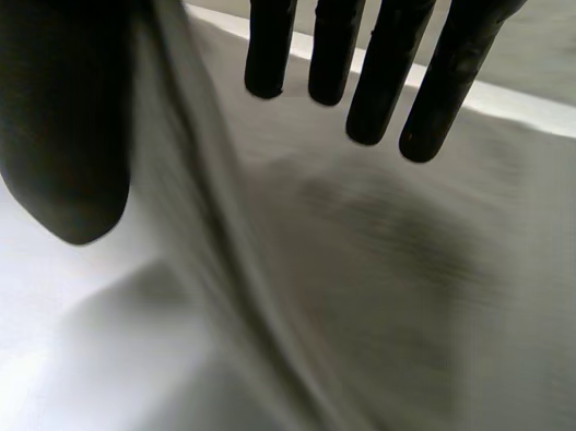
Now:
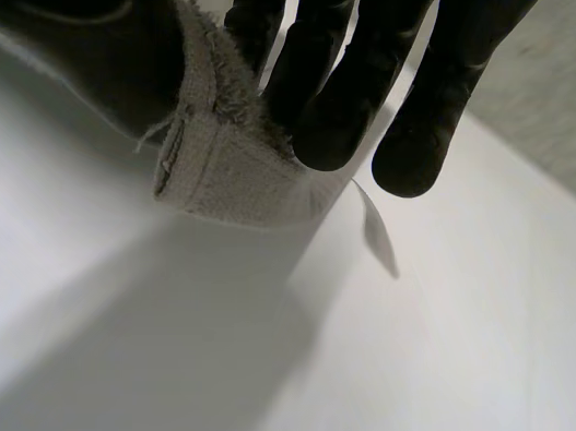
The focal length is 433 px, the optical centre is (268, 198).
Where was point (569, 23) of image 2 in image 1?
out of view
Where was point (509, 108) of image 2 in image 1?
out of view
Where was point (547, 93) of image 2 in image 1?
out of view
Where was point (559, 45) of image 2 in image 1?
out of view
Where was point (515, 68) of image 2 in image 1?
out of view
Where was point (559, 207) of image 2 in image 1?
out of view
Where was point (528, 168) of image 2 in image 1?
out of view
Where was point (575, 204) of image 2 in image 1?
out of view
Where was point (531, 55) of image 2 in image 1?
out of view
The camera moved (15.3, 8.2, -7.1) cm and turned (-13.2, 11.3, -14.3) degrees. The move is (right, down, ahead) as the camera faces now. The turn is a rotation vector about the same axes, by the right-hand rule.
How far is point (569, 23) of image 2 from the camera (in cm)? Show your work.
Match in image 1: out of view, so can't triangulate
Depth by eye ≈ 53.6 cm
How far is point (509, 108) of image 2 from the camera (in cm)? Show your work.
Match in image 1: out of view, so can't triangulate
Depth by eye ≈ 60.6 cm
